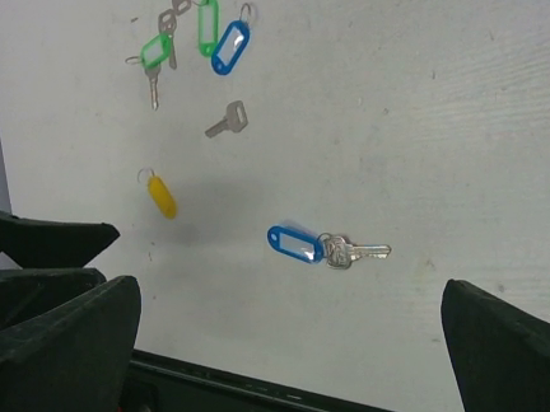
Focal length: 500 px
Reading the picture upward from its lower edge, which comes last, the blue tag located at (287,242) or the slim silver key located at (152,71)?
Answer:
the slim silver key
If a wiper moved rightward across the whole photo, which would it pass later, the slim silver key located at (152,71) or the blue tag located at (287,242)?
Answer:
the blue tag
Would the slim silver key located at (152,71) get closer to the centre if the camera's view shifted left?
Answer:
yes
